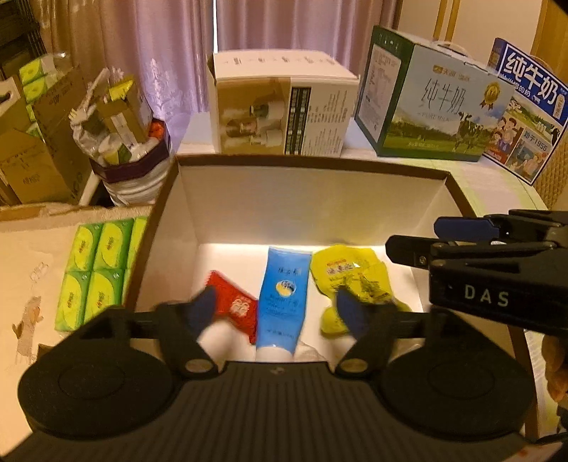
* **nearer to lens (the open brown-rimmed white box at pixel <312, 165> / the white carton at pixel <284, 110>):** The open brown-rimmed white box.
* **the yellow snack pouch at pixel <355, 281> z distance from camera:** 237 millimetres.
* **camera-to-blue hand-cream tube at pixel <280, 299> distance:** 225 millimetres.
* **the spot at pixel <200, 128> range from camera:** 414 millimetres.
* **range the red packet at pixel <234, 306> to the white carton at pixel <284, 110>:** 233 millimetres.
